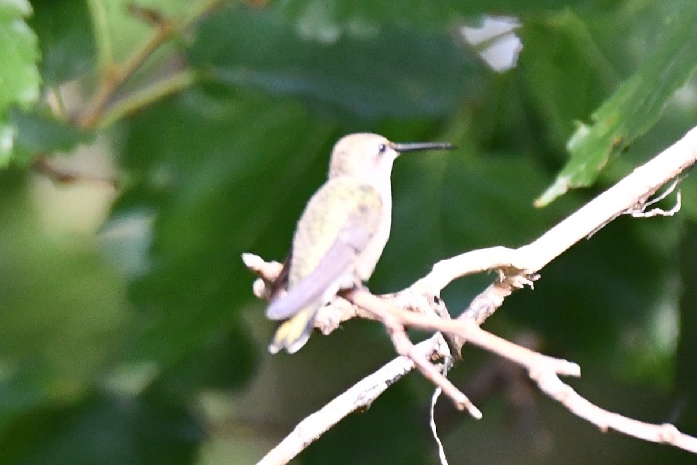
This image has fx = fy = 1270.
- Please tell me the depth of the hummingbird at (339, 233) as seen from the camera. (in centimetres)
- about 39.1 centimetres
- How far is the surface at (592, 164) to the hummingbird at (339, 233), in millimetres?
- about 90 millimetres
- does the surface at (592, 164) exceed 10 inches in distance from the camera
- yes
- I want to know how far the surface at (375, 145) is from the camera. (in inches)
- about 18.3 inches
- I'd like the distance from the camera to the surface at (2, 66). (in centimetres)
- about 42.6 centimetres
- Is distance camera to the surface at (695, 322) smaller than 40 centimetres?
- no
